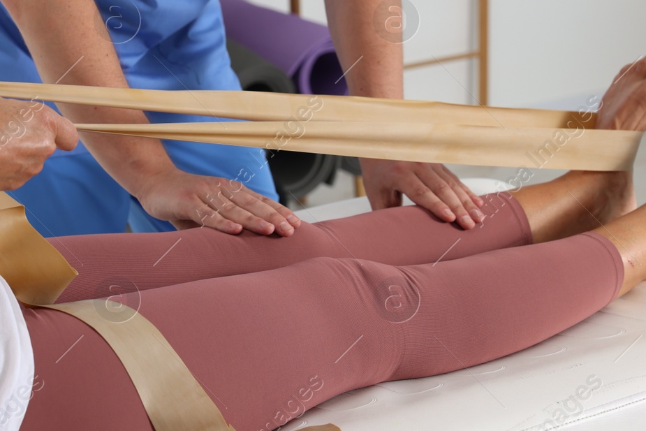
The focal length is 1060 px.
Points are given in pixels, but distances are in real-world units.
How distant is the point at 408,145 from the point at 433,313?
11.4 inches

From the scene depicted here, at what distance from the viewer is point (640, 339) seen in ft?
4.13

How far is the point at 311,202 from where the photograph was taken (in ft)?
10.4

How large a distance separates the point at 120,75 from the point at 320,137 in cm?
27

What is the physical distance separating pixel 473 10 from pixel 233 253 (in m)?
2.37

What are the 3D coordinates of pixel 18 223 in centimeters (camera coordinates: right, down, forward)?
(-32, 1, 111)

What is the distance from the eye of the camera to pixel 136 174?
135cm

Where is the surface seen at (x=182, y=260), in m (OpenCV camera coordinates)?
(-0.16, 0.05, 1.23)

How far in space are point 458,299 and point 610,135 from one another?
0.45 metres

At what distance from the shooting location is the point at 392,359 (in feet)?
3.84

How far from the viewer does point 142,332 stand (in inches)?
40.5

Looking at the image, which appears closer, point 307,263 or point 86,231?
point 307,263

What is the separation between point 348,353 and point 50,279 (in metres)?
0.32

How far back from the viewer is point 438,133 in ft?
4.65

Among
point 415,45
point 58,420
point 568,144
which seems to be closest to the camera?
point 58,420

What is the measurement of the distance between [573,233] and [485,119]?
9.0 inches

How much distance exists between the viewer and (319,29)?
2514 mm

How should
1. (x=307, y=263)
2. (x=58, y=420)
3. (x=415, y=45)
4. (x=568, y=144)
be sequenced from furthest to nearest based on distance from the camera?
1. (x=415, y=45)
2. (x=568, y=144)
3. (x=307, y=263)
4. (x=58, y=420)

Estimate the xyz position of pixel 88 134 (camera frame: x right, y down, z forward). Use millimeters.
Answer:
(-303, -104, 1350)

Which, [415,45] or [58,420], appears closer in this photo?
[58,420]

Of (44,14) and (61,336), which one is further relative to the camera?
(44,14)

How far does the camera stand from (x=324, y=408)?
1155mm

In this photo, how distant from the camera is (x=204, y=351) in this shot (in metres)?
1.05
